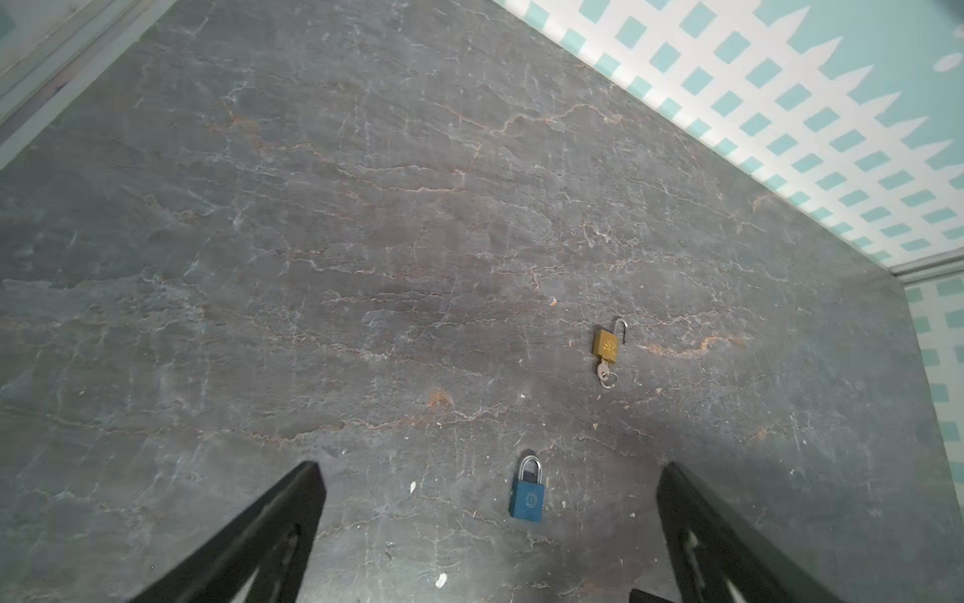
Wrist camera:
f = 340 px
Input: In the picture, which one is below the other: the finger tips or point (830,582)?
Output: point (830,582)
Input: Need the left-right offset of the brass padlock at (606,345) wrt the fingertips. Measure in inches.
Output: 4.6 in to the right
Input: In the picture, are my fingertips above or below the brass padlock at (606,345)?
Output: below
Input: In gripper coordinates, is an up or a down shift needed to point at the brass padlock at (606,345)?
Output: down
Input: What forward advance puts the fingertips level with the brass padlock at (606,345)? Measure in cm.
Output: 20.6 cm
